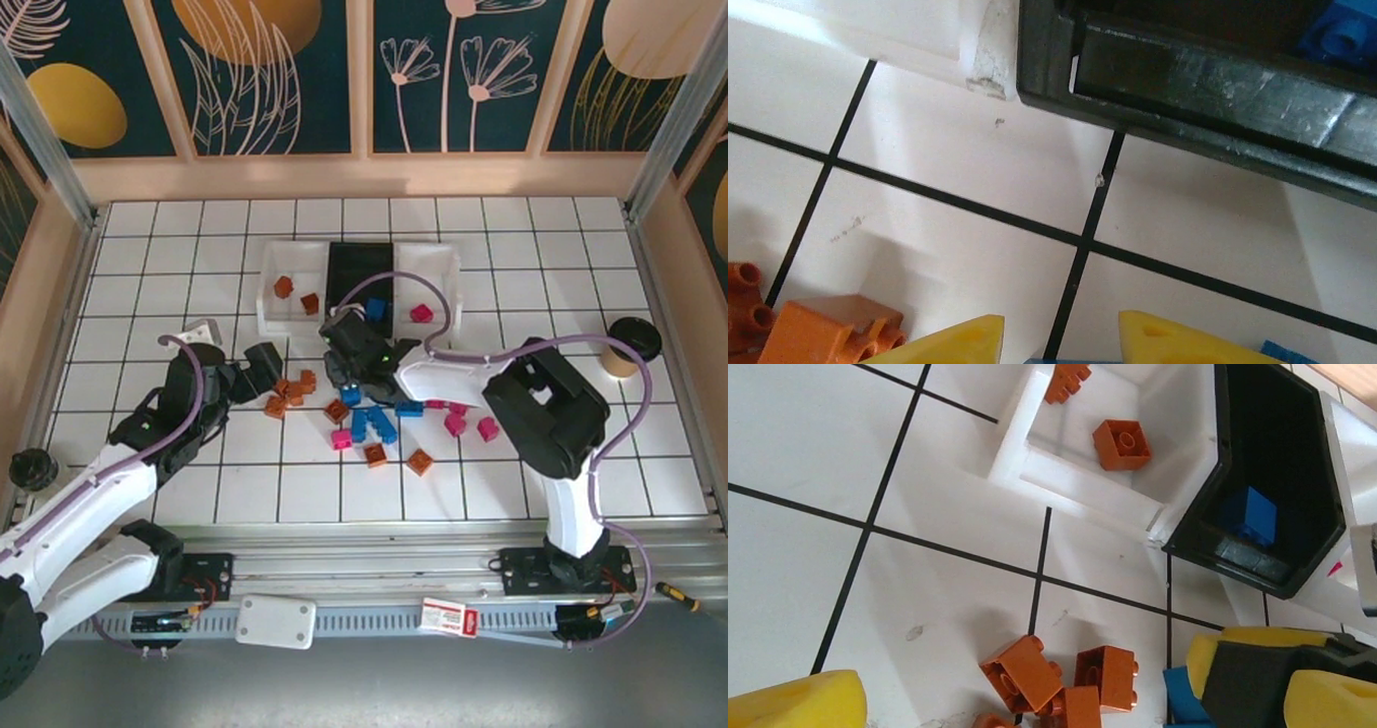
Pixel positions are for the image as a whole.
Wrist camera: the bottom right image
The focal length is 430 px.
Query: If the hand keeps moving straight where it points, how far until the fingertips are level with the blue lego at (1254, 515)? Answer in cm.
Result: 23.4
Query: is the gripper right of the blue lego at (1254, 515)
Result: no
